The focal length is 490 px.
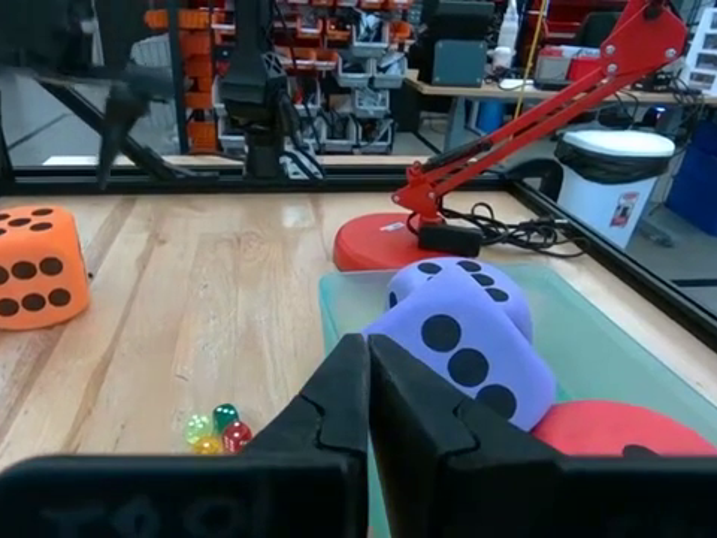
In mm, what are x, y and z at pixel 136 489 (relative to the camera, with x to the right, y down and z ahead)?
(-16, 16, 34)

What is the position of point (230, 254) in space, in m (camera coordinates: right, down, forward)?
(-0.139, -0.015, 0.515)

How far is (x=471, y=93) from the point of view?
7.050ft

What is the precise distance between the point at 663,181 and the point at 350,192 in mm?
3091

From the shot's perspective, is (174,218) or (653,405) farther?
(174,218)

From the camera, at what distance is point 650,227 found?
9.260 feet

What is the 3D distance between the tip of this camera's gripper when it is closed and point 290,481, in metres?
0.075

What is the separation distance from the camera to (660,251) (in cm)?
264.7

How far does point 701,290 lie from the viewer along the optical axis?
231.1 centimetres

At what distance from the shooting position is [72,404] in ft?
1.023

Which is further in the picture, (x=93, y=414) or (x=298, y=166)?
(x=298, y=166)

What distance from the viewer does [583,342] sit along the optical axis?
16.60 inches

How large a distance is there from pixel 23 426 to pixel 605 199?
2.317 m

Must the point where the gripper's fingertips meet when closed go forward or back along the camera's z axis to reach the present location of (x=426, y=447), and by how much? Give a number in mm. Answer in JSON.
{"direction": "back", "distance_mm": 45}

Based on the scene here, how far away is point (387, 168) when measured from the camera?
2.489 ft

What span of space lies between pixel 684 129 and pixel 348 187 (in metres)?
2.742

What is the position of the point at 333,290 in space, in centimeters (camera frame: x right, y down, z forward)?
(-2.5, 2.1, 46.3)

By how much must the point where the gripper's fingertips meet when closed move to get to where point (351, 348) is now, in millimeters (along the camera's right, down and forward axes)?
(-2, -4, -14)

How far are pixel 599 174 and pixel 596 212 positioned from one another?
177 millimetres

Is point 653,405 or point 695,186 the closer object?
point 653,405

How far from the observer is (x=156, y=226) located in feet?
1.854

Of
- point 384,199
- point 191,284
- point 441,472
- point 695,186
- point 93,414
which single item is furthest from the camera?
point 695,186

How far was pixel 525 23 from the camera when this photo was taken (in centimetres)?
277.3

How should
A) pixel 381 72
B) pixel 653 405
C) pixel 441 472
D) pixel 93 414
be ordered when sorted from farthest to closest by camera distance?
pixel 381 72 → pixel 653 405 → pixel 93 414 → pixel 441 472

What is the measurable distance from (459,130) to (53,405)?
2.457 metres

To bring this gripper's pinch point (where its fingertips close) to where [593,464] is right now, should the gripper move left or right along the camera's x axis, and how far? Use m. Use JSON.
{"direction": "right", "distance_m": 0.016}

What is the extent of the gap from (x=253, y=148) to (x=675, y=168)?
318.4 cm
